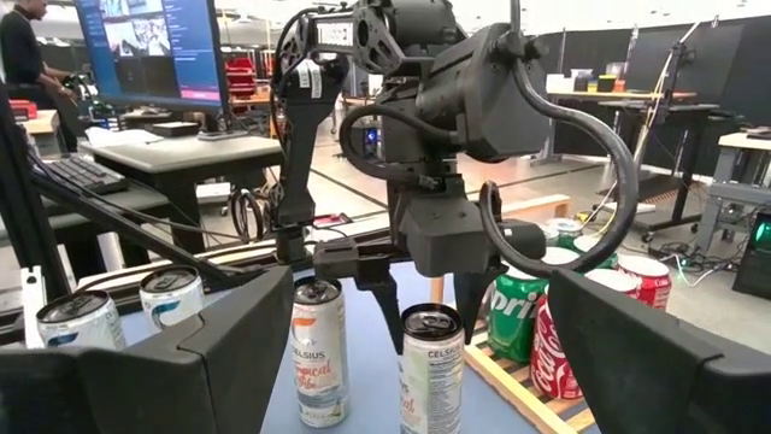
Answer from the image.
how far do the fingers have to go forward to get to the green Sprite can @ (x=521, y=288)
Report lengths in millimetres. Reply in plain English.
The remaining forward travel before the fingers are even with the green Sprite can @ (x=521, y=288) is 308 mm.
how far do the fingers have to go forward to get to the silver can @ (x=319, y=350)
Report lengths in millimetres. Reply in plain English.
The remaining forward travel before the fingers are even with the silver can @ (x=319, y=350) is 209 mm.
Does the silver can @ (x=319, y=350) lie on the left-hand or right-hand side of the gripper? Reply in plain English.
Relative to the end effector, the silver can @ (x=319, y=350) falls on the left.
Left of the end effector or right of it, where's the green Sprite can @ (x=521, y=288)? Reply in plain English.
Relative to the gripper, the green Sprite can @ (x=521, y=288) is on the right.
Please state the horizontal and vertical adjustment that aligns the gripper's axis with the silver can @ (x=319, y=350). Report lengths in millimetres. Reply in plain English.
In the gripper frame, pointing the fingers straight at the silver can @ (x=319, y=350) calls for a shift of 77 mm left and 191 mm down.
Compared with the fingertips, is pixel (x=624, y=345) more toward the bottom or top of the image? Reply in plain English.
Pixel (x=624, y=345) is nearer the bottom of the image than the fingertips.
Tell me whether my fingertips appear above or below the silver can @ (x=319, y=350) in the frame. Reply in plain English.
In the frame, the fingertips are above the silver can @ (x=319, y=350).
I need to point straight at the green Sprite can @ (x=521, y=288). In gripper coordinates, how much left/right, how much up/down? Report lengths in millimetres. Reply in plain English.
To line the gripper up with the green Sprite can @ (x=521, y=288) in its own frame, it should move 145 mm right and 182 mm down.
